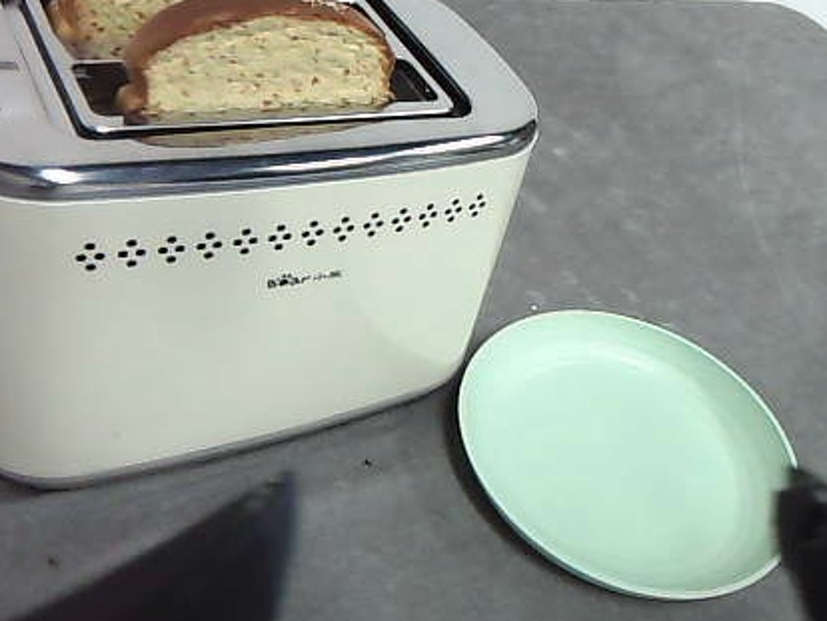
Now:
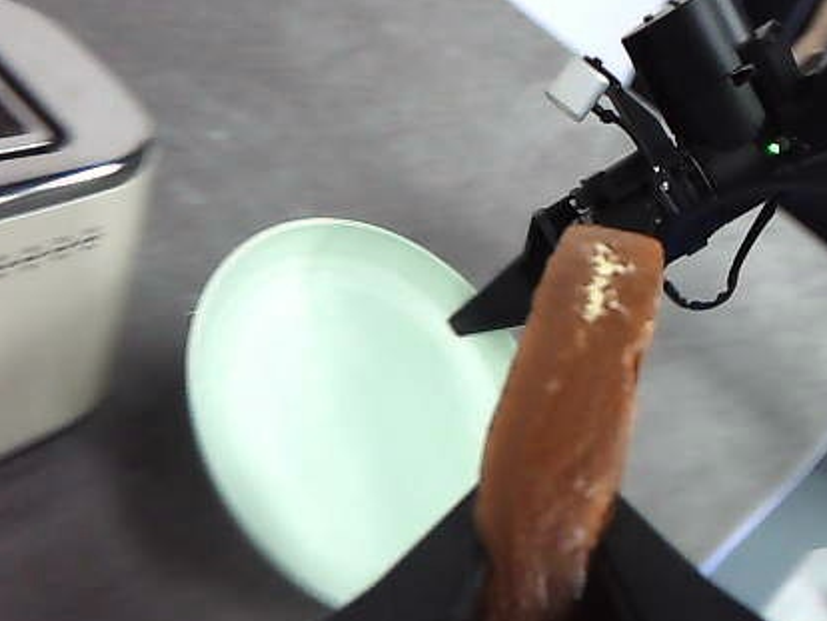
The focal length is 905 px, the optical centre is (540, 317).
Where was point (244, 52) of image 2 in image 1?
[585, 81]
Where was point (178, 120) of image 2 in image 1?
hidden
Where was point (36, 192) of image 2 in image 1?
[442, 151]
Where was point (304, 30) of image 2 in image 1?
[640, 63]
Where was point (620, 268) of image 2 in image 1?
moved
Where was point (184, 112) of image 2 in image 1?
hidden
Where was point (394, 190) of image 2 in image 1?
[722, 215]
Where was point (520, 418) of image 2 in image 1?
moved
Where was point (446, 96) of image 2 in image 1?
[776, 130]
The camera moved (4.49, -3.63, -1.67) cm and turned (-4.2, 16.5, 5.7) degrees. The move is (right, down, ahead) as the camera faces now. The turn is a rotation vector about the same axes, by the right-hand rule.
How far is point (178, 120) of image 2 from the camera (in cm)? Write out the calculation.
Match in image 1: hidden, so can't triangulate
Depth by eye ≈ 73.5 cm
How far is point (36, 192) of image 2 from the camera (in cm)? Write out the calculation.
Match in image 1: (442, 151)
Lens distortion: small
Without the rotation = (442, 151) rotated by (4.2, -16.5, -5.7) degrees = (136, 90)
Shift in y = 90 - 192 = -102 px
Pixels from centre = 90 - 317 = -227 px
Depth = (focal length × move down - pixels from centre × move ahead) / shift = (905 × (-3.63) - (-227) × (-1.67)) / (-102) = (-3285.15 - 379.09) / (-102) = -3664.24 / (-102) = 35.9 cm
